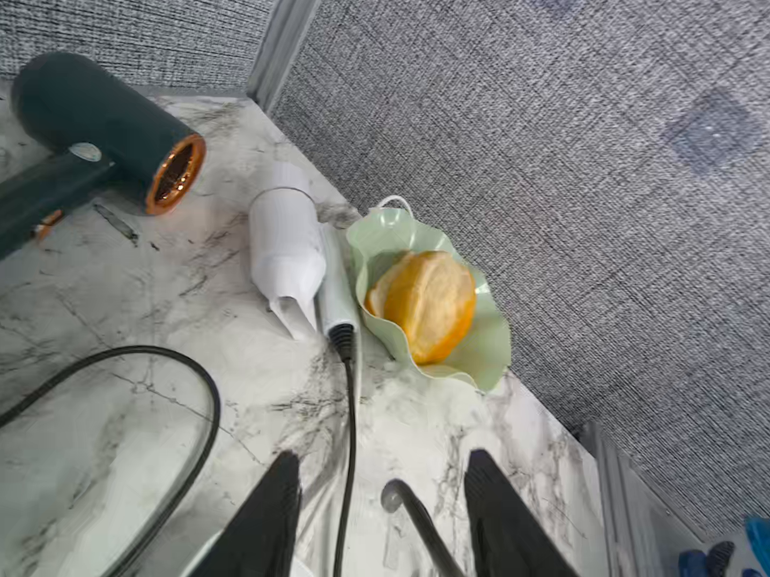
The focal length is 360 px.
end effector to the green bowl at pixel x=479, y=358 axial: 23.0 cm
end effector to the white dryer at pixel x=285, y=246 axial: 20.4 cm
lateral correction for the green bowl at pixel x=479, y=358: right by 10.8 cm
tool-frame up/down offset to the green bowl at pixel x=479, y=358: down by 16.5 cm
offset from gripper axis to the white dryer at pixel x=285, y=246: left by 7.4 cm; down by 3.4 cm
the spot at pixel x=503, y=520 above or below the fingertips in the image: below
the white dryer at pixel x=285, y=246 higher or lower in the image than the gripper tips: higher
